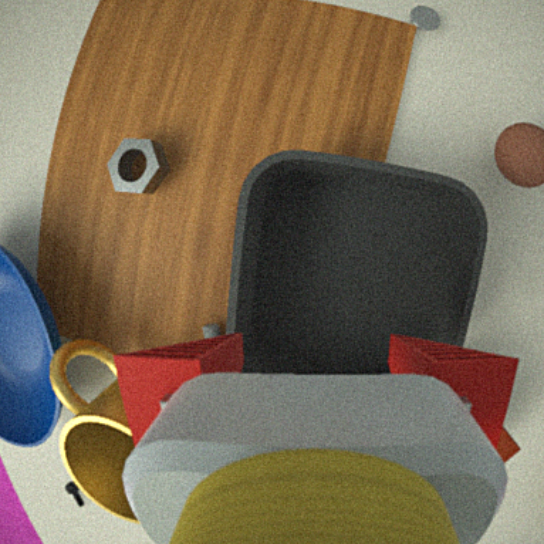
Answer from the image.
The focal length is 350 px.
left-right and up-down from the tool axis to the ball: 0.113 m right and 0.098 m up
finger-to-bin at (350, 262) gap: 0.065 m
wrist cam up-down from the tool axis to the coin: 0.193 m up
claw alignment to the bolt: 0.235 m left and 0.183 m down
